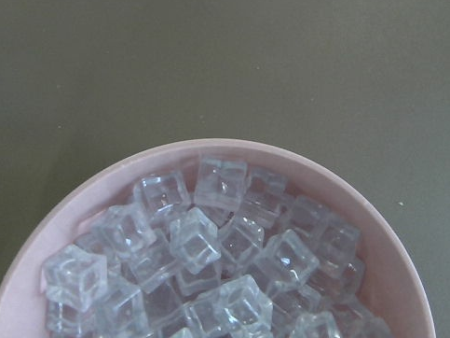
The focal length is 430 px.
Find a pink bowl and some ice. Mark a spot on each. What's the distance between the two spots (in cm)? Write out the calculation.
Pink bowl: pixel (391, 290), depth ≈ 21.7 cm
Ice: pixel (75, 273), depth ≈ 21.2 cm
Offset in the image plane ≈ 15.8 cm
Depth offset = 21.7 - 21.2 = 0.5 cm
Distance = sqrt(offset in the image plane^2 + depth offset^2) = sqrt(15.8^2 + 0.5^2) = 15.8 cm
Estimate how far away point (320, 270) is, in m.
0.227
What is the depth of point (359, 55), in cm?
31.8
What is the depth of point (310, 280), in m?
0.227
